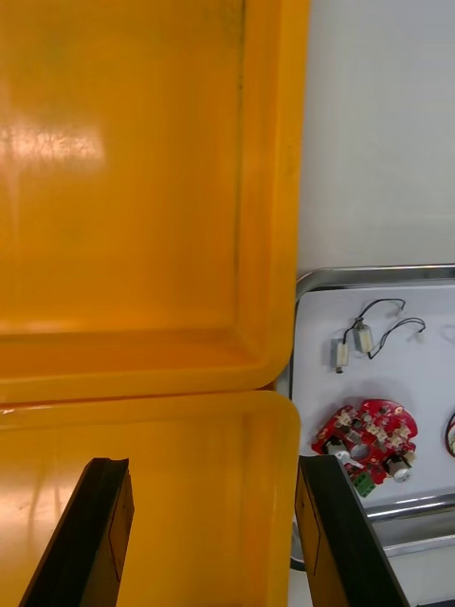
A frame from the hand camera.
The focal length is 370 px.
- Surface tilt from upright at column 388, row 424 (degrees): 83
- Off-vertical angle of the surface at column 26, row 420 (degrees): 88
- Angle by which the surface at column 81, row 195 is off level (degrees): 1
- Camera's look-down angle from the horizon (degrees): 73
